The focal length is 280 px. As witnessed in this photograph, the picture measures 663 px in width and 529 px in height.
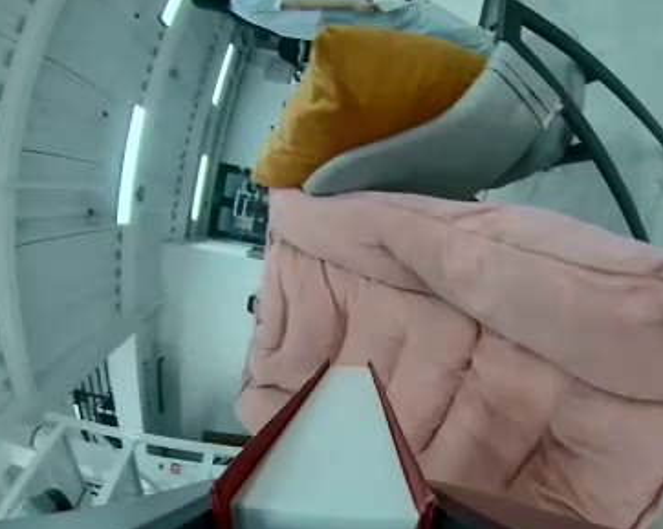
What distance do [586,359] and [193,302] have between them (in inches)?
192.90

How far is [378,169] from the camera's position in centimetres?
40.4

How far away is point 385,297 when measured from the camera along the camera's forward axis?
0.56 metres

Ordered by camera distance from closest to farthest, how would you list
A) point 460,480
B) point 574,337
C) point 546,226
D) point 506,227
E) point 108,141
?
point 574,337 → point 546,226 → point 506,227 → point 460,480 → point 108,141

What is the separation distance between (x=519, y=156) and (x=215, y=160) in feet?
19.94

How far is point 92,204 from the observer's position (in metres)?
2.47

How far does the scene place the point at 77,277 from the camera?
2336 millimetres

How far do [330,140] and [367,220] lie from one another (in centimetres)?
13.5

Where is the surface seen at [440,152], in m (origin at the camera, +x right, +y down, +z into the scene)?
(0.148, -0.159, 0.374)

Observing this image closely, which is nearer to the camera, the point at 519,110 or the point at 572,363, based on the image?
the point at 572,363

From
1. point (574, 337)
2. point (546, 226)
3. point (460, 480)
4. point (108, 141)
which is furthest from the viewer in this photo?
point (108, 141)

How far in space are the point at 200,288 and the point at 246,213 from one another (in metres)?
1.99

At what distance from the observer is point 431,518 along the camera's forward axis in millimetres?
53

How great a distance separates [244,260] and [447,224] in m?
4.42

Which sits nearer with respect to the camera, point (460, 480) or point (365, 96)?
point (365, 96)

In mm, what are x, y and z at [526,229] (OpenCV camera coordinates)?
(192, -43, 248)

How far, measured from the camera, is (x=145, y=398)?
371.6cm

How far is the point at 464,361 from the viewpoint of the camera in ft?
1.58

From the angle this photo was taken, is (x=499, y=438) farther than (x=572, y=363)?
Yes

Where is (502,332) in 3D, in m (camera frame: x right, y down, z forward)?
(0.220, 0.077, 0.312)

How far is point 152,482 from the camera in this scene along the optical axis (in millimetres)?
1102

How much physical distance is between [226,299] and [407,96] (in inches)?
180.10

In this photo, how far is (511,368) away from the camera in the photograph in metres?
0.37
